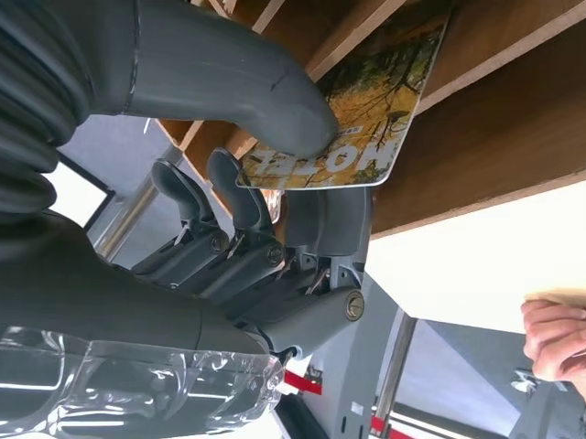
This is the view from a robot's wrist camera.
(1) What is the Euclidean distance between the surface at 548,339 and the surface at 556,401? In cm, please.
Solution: 344.5 centimeters
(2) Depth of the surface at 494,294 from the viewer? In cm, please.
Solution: 45.5 centimeters
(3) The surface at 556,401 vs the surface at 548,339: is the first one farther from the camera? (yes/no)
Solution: Yes
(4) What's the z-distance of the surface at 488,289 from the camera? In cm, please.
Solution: 45.3 centimeters
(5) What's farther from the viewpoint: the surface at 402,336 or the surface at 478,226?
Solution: The surface at 402,336
